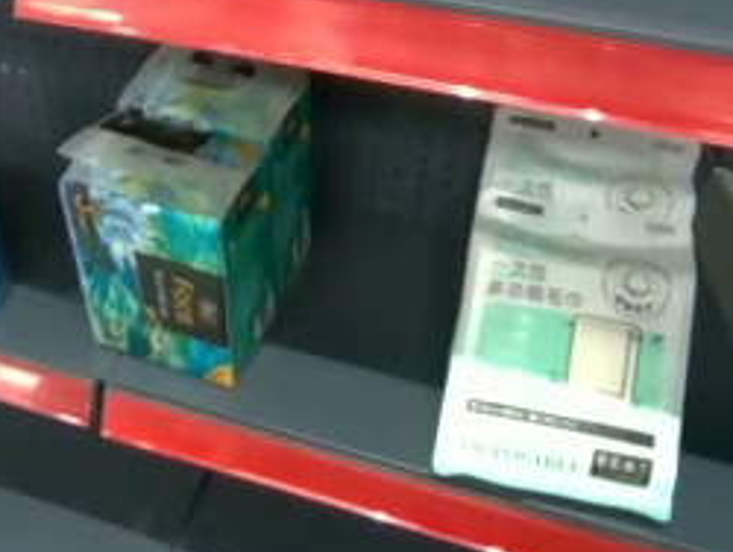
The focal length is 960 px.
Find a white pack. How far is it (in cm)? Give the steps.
Position in the image: (567, 374)
Edges: (464, 293), (690, 332)
Apparent size = √((690 − 464)² + (332 − 293)²) = 229 px
Actual size ≈ 16.5 cm
Distance = focal length × actual size / apparent size = 960 × 16.5 / 229 = 69.2 cm
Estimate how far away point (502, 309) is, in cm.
71.9
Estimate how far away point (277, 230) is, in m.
0.77
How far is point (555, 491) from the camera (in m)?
0.68
